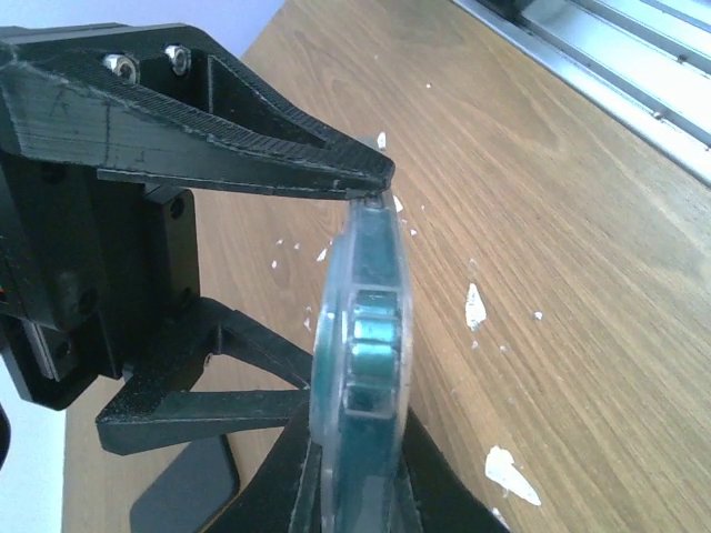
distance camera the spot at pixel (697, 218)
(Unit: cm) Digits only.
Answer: 21.7
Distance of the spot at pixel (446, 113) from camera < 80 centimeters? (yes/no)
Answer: yes
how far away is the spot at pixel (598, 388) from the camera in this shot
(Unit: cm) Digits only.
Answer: 22.2
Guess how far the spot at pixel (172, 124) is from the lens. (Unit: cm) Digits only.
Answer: 8.7
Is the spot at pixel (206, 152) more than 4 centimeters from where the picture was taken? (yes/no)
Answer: yes
